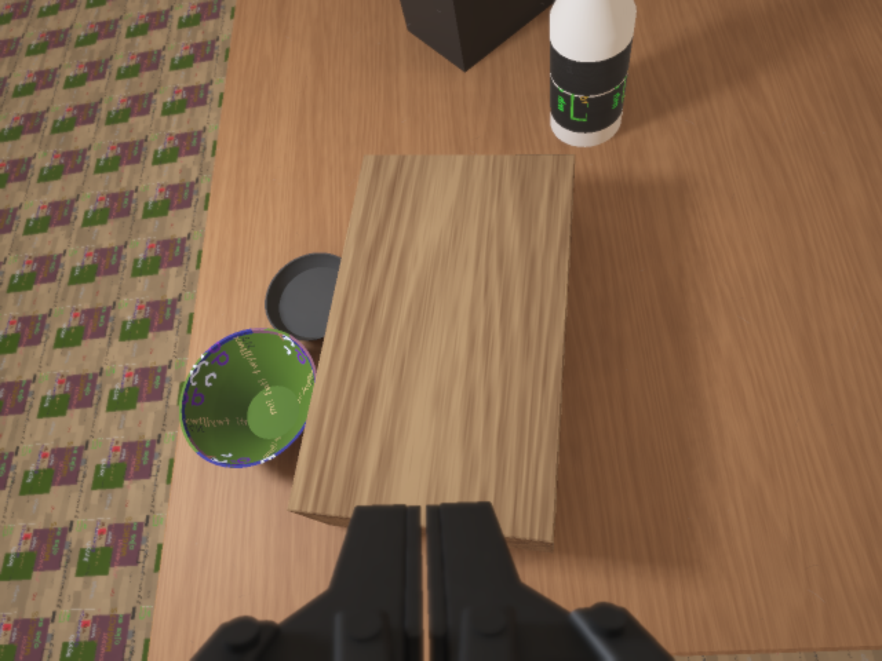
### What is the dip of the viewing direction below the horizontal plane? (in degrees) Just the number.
65

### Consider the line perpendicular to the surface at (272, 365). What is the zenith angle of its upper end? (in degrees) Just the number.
55

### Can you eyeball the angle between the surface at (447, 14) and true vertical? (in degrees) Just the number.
0

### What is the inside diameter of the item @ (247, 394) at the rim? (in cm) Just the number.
8.6

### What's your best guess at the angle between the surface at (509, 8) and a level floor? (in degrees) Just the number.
90

